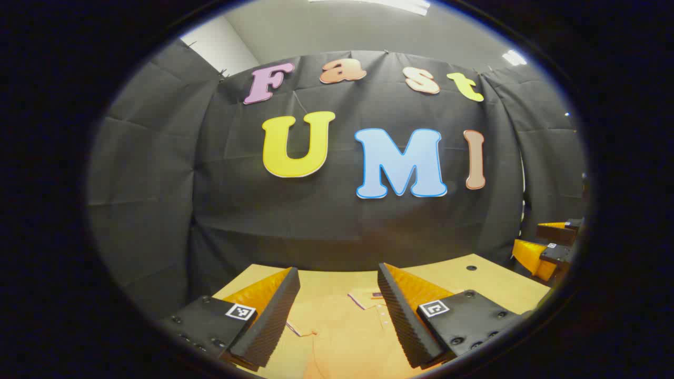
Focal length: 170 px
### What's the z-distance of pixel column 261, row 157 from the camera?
73.2 cm or so.

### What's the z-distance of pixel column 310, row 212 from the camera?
69.3 cm or so.

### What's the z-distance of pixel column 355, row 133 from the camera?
68.9 cm or so.

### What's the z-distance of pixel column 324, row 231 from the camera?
68.5 cm or so.

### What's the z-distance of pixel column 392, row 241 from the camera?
66.5 cm or so.

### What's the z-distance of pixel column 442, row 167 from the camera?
64.1 cm or so.

